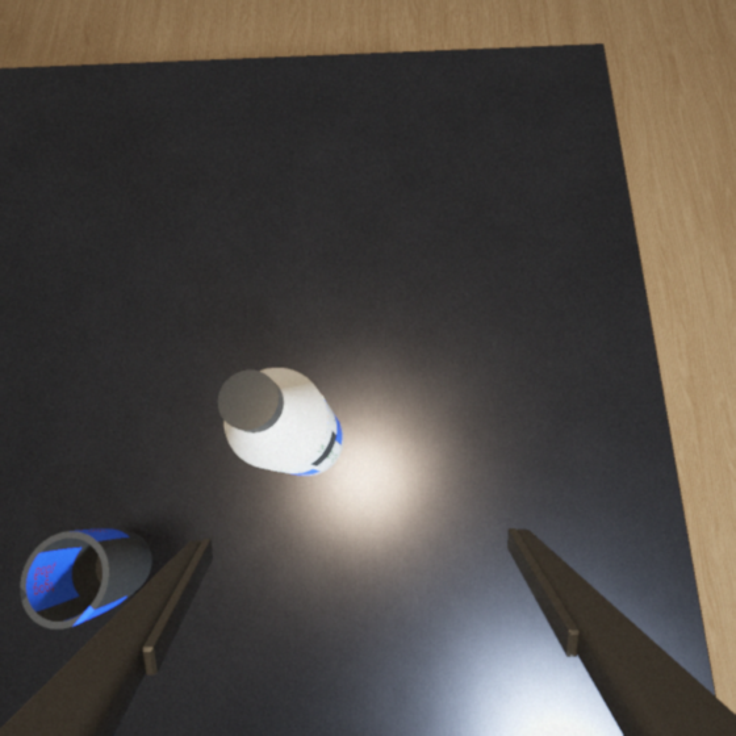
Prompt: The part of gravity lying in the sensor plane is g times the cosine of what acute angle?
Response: 75°

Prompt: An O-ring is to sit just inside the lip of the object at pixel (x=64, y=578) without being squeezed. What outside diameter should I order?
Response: 5.2 cm

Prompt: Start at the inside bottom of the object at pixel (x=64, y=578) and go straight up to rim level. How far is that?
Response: 6.6 cm

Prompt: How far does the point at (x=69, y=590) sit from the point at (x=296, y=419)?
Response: 24.3 cm

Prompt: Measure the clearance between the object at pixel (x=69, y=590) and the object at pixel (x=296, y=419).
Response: 11.8 cm

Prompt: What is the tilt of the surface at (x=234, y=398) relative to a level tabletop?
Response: 0°

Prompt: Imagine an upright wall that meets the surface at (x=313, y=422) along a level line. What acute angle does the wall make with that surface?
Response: 27°

